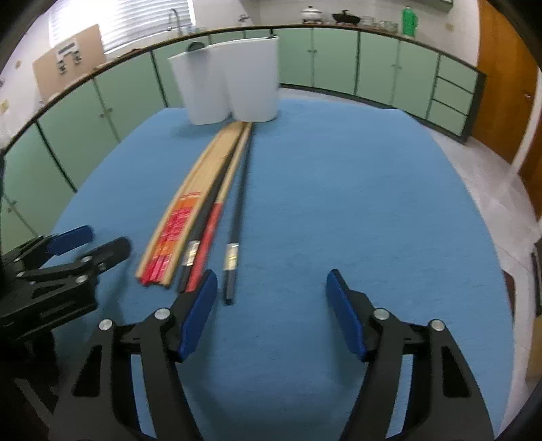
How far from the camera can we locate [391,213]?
0.15 m

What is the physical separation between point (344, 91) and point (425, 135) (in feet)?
6.18

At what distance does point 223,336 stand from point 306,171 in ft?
0.50

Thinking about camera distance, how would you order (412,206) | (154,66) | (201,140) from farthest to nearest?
(154,66)
(201,140)
(412,206)

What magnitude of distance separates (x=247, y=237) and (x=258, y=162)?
9.2 centimetres

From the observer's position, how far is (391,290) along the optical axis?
11.2 centimetres

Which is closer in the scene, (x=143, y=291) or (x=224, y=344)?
(x=224, y=344)

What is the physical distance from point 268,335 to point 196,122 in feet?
1.00

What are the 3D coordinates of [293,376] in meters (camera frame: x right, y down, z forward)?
(0.012, 0.082, 0.087)

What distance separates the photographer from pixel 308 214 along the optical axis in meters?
0.16

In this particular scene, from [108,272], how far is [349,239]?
0.646 feet

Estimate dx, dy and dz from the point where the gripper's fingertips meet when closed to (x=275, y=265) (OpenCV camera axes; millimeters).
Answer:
(1, -9, 3)

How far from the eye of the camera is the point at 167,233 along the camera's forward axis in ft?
0.49

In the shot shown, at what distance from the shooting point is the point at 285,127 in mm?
252

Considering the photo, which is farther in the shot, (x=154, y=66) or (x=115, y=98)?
(x=154, y=66)

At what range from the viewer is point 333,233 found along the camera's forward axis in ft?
0.47

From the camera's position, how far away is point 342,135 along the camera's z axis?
0.23 m

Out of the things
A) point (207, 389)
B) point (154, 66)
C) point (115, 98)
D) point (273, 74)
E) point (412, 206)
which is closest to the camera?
point (207, 389)

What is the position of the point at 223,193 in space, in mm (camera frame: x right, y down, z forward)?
(-42, -24, 172)

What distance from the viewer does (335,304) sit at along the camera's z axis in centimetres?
9.4

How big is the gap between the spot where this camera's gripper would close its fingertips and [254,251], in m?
0.02

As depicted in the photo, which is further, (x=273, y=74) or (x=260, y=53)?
(x=273, y=74)

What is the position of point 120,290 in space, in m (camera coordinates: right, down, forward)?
(-0.118, 0.053, 0.124)

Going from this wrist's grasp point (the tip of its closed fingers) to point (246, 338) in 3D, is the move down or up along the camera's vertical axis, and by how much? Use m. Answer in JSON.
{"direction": "down", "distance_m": 0.029}

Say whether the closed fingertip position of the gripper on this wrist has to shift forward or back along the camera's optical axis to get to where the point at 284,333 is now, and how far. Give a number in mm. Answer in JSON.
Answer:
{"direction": "back", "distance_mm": 25}

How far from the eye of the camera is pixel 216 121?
28.1cm

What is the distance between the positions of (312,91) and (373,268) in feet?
7.39
